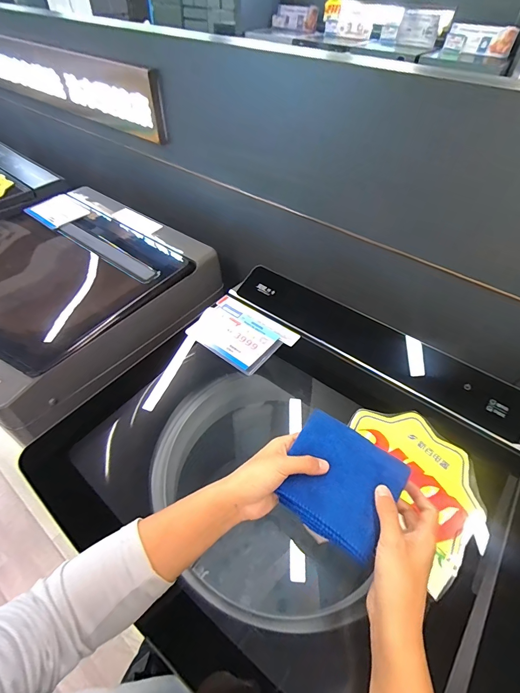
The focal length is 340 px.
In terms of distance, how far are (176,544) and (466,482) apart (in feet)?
1.24

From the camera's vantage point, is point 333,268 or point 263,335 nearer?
point 263,335

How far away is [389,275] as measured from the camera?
43.20 inches

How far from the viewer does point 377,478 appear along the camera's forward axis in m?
0.38

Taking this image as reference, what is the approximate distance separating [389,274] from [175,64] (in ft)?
2.62

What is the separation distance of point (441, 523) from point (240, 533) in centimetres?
60.9

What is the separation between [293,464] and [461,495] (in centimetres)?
24.5

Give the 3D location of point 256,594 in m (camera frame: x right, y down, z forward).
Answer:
(-0.009, 0.604, 0.829)

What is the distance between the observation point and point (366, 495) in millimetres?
365

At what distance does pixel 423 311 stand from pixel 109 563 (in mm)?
1037

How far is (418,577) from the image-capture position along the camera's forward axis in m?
0.31

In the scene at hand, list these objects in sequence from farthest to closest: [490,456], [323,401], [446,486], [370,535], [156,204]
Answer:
1. [156,204]
2. [323,401]
3. [490,456]
4. [446,486]
5. [370,535]

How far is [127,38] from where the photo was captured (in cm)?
76.6

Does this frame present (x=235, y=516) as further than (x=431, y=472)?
No

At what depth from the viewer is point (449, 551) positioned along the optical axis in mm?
408

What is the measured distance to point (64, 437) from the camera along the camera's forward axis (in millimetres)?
503

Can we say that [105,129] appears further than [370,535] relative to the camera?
Yes

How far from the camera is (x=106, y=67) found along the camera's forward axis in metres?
0.81

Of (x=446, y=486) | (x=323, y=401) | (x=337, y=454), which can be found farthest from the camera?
(x=323, y=401)

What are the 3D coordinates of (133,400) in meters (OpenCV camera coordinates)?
(-0.209, 0.090, 0.561)

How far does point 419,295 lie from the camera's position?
1.05 m

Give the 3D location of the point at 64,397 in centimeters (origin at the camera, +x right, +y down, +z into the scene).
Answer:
(-37.6, 9.9, 65.3)

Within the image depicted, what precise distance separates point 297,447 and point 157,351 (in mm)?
326
